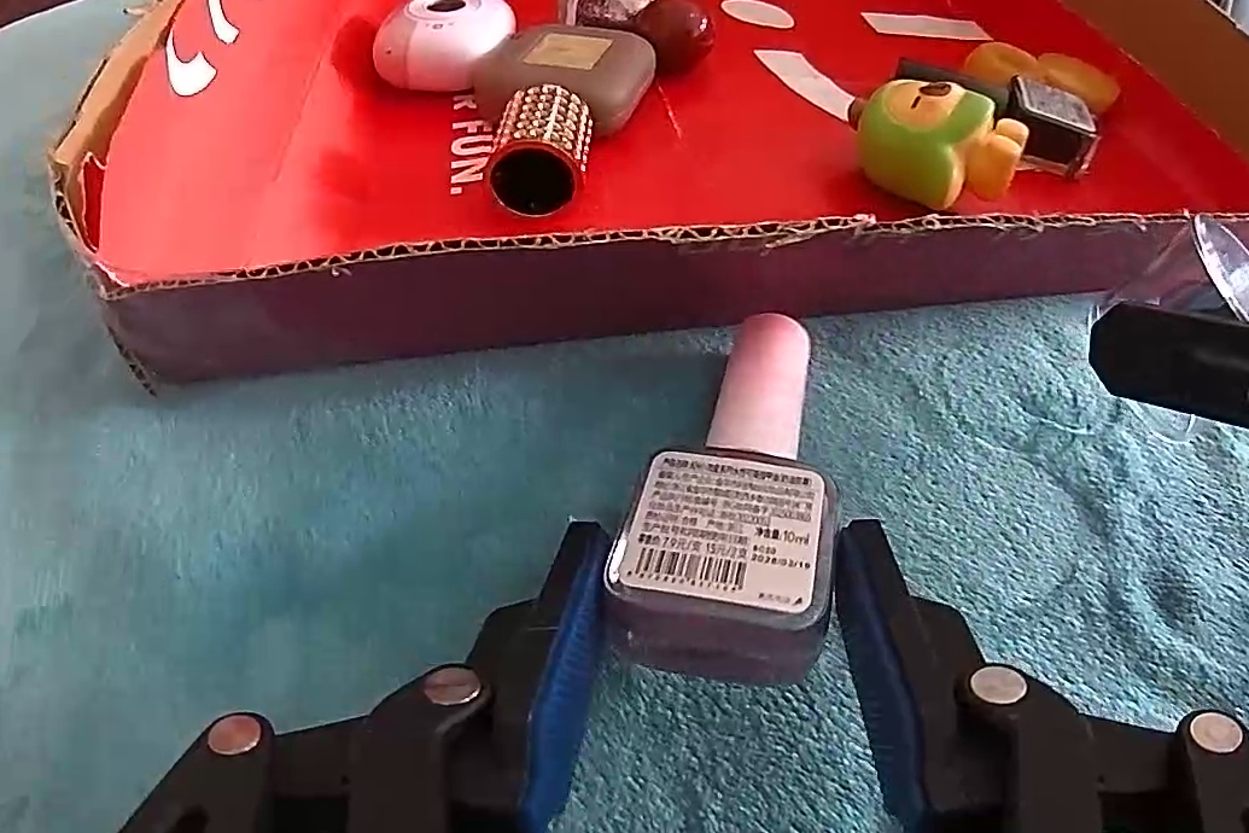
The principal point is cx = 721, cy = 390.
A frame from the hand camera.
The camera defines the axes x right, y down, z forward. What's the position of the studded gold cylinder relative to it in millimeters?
-48, -47, 187

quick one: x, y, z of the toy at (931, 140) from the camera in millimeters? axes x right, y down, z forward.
57, -57, 189

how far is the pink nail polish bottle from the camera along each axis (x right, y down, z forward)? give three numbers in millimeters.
1, 30, 106

